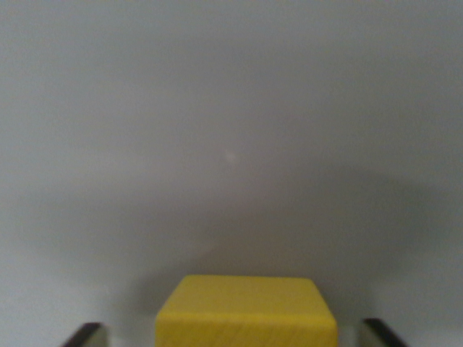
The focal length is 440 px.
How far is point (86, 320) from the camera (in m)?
0.154
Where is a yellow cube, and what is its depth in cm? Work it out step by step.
Position in the image: (211, 311)
Edges: (160, 311), (329, 311)
Apparent size = 329 - 160 = 169 px
Physical size ≈ 4.3 cm
Distance = focal length × physical size / apparent size = 440 × 4.3 / 169 = 11.2 cm
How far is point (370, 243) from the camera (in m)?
0.151
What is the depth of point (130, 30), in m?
0.154
